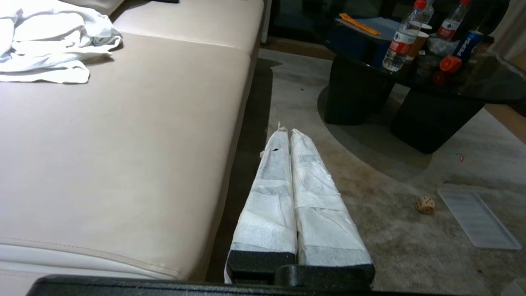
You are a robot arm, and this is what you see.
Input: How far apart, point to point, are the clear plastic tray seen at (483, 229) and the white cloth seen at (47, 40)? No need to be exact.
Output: 152 cm
